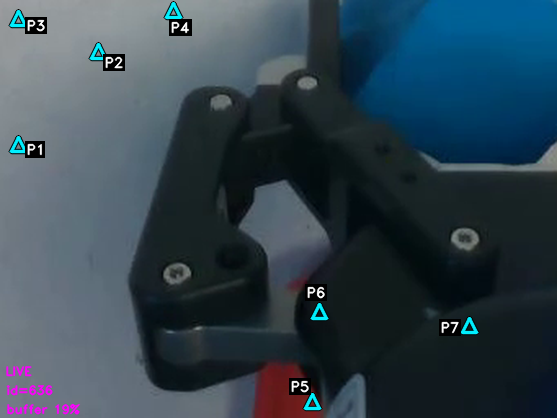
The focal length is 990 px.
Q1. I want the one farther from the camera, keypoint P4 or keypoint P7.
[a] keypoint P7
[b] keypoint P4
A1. [b]

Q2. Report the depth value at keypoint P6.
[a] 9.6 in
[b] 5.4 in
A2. [b]

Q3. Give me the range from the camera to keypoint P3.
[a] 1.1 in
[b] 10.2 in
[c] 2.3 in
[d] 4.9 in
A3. [b]

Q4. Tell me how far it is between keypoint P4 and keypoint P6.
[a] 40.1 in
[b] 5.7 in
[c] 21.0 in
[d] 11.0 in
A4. [b]

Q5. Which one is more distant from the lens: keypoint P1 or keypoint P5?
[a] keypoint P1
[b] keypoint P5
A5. [b]

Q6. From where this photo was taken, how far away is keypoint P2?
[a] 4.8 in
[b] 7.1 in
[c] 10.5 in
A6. [c]

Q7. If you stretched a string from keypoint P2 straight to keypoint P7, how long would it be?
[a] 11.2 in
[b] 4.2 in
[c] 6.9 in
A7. [c]

